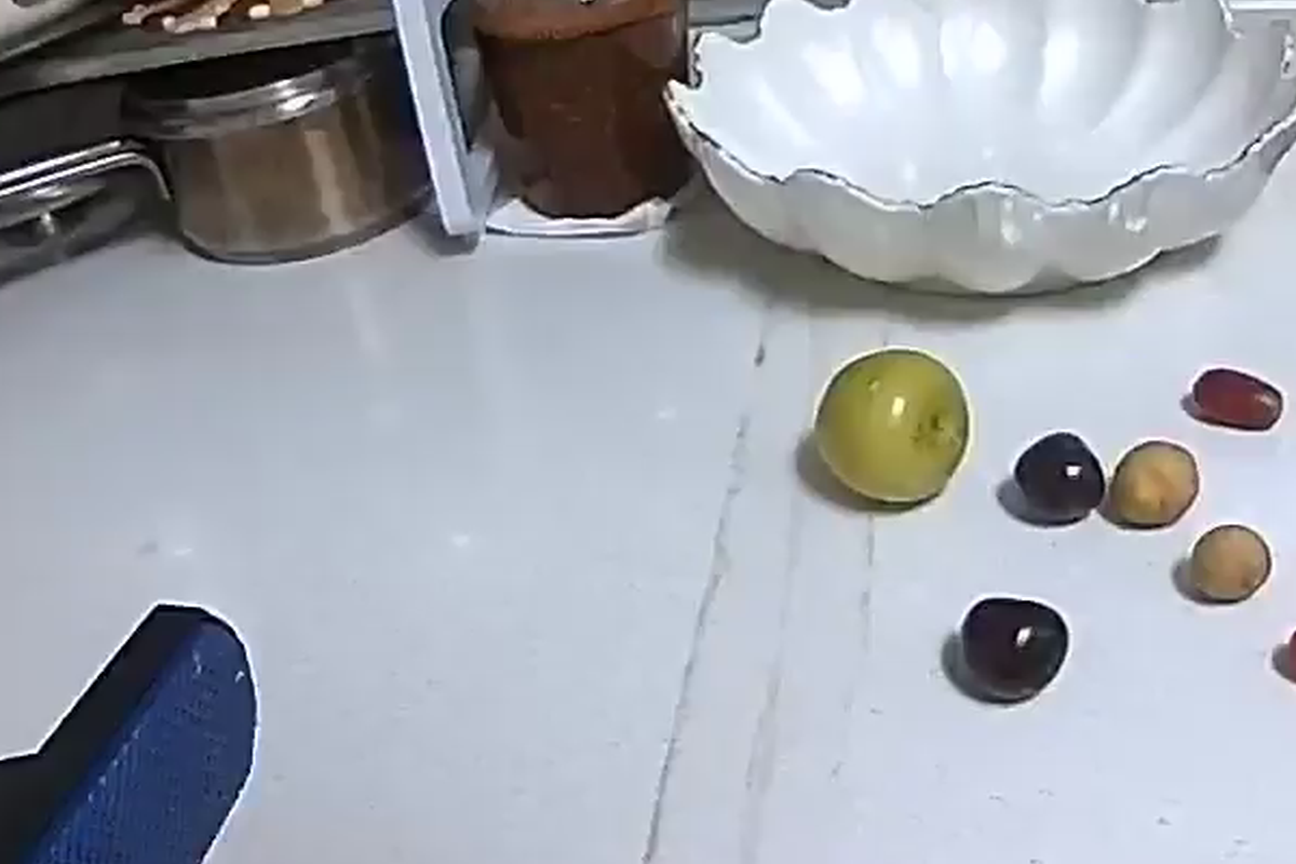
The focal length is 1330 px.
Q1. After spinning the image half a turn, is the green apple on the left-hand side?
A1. yes

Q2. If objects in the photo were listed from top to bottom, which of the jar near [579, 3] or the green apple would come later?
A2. the green apple

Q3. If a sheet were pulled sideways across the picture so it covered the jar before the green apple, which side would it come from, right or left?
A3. left

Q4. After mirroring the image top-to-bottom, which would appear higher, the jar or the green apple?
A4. the green apple

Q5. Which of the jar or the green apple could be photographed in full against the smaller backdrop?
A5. the green apple

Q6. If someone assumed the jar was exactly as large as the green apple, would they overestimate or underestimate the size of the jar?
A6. underestimate

